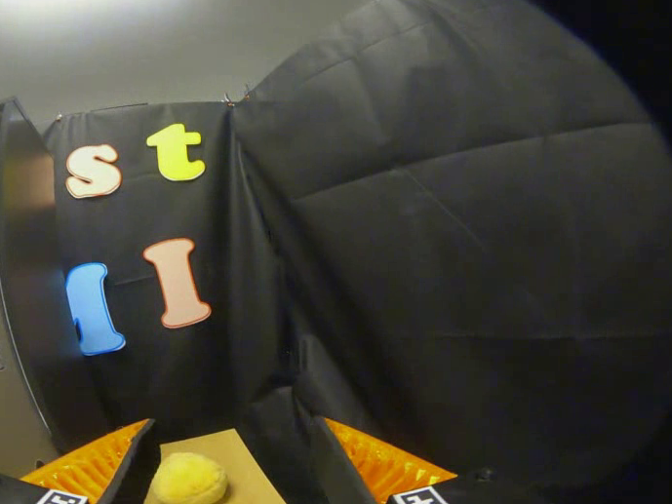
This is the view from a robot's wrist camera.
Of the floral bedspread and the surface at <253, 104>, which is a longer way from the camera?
Not visible
Is there a yellow ball in this image?
Yes
Distance of the surface at <184, 184> from the lens? [inches] Number only.
38.1
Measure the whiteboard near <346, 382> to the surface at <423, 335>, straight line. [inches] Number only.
Whiteboard not visible
Is the surface at <132, 72> less than 89 in away from where the picture was taken?
Yes
